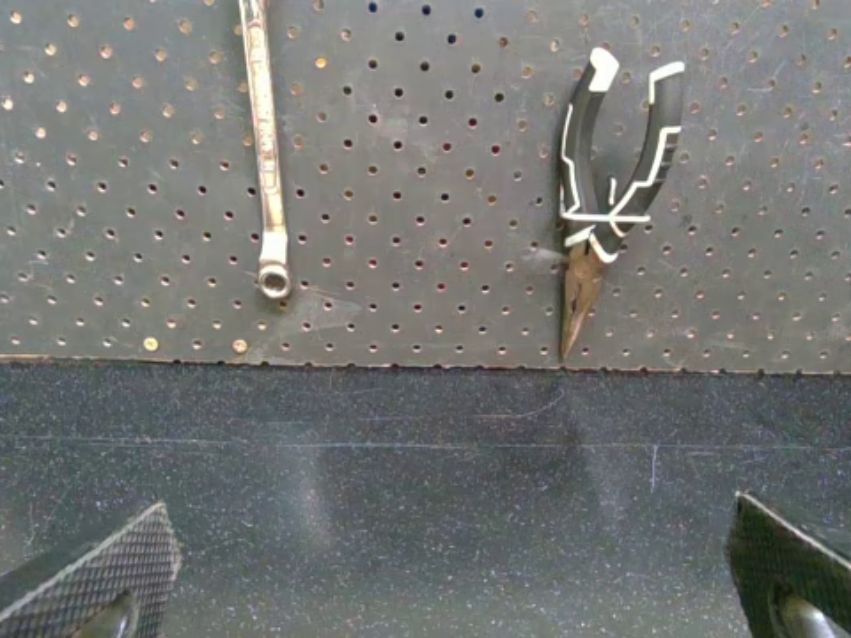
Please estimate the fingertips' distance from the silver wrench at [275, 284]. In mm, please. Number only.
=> 252
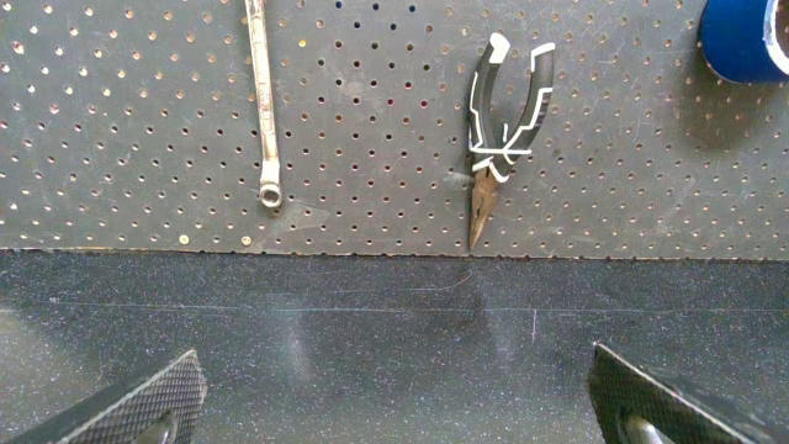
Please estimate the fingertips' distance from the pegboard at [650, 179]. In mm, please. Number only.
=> 339
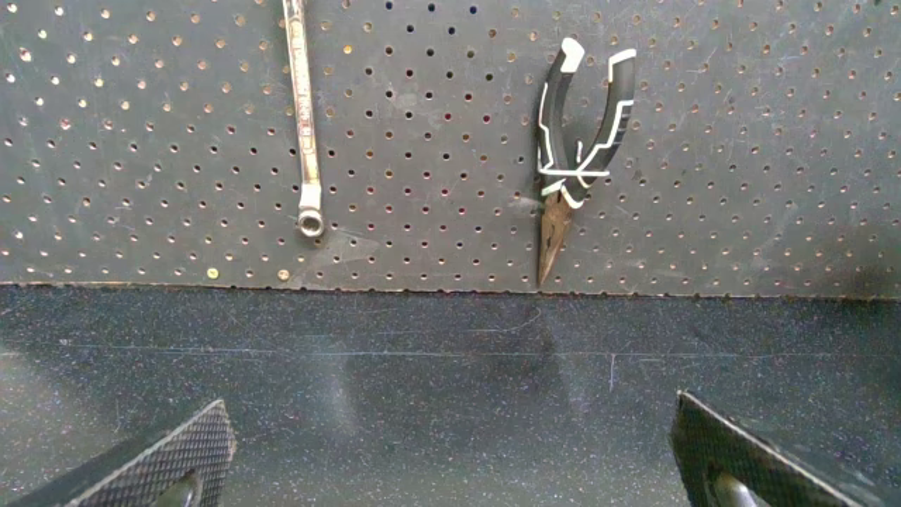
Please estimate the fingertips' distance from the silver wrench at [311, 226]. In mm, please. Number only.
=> 252
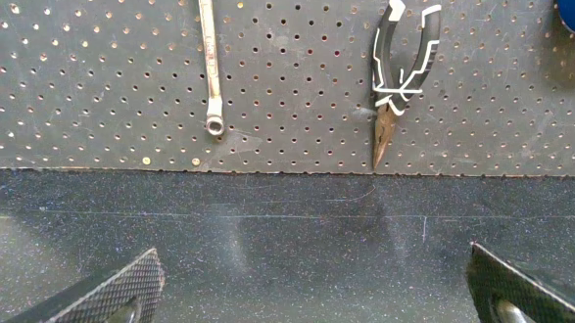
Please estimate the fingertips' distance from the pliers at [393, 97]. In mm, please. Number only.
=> 223
